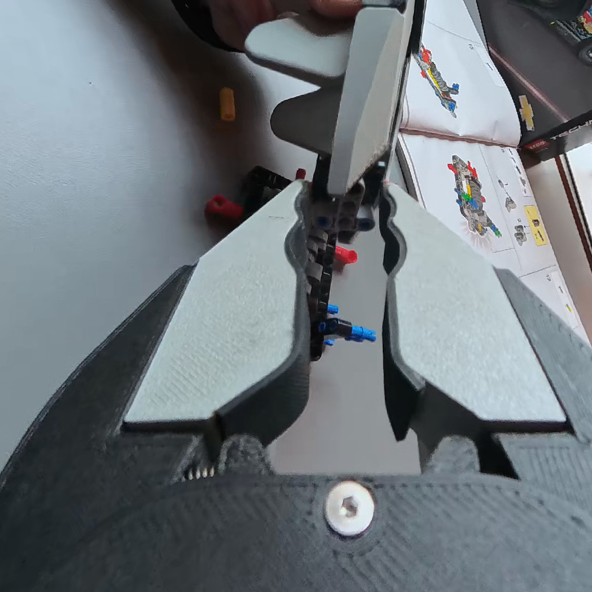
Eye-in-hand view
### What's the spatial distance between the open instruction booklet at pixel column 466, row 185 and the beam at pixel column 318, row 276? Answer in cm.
20.1

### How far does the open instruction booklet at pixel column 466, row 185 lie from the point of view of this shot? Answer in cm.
31.9

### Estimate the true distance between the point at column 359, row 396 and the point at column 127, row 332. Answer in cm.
16.6

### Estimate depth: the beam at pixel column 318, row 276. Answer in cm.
19.3

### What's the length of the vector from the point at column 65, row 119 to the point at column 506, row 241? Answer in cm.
32.6

